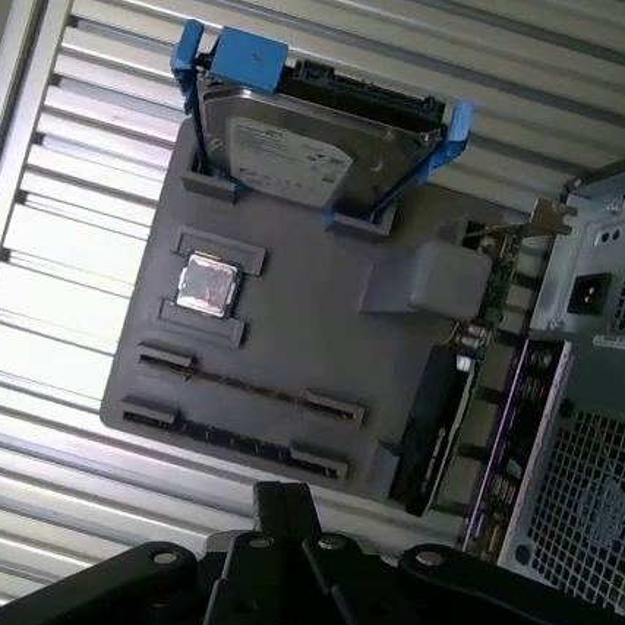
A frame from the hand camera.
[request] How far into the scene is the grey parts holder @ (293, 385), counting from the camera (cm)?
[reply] approximately 37.1 cm
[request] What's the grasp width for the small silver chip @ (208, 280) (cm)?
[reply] approximately 3.5 cm
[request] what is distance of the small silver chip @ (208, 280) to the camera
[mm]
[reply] approximately 359 mm
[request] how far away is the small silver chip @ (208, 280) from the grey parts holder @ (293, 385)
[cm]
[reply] approximately 8.6 cm
